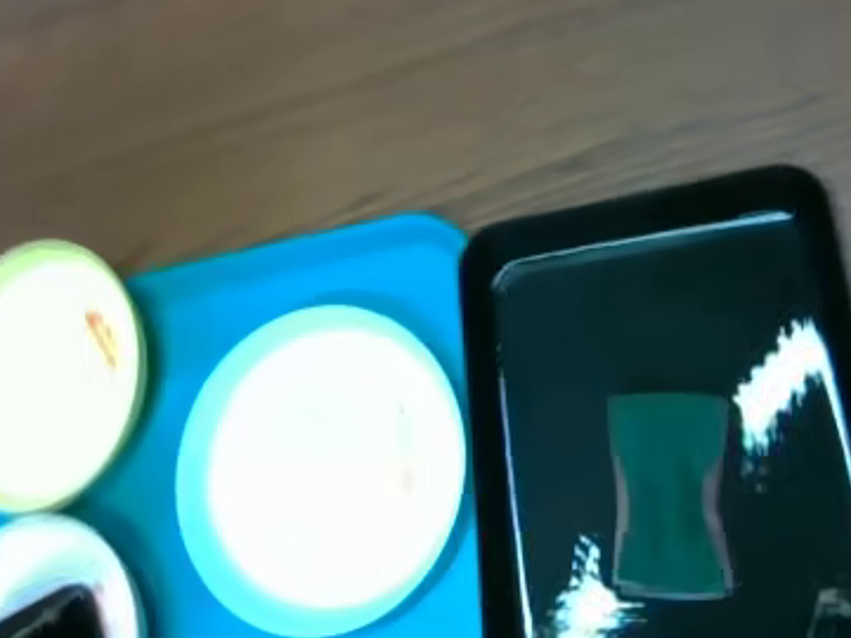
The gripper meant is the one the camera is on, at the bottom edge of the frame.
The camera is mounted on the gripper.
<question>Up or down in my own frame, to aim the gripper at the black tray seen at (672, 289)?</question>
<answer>Down</answer>
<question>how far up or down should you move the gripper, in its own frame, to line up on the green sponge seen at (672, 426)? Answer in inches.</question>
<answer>4.5 in down</answer>
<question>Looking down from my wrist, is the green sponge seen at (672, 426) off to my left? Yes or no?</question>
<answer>No</answer>
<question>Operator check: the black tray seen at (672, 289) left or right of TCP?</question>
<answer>Right</answer>
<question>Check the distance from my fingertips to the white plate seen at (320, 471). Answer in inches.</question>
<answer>Approx. 14.5 in</answer>
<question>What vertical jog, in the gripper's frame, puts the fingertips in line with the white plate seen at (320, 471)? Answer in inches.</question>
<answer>7.2 in down</answer>
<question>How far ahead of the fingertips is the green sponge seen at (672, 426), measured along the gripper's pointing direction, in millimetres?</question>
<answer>Approx. 248 mm</answer>
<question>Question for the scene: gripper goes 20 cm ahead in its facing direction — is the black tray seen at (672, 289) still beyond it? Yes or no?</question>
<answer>Yes</answer>
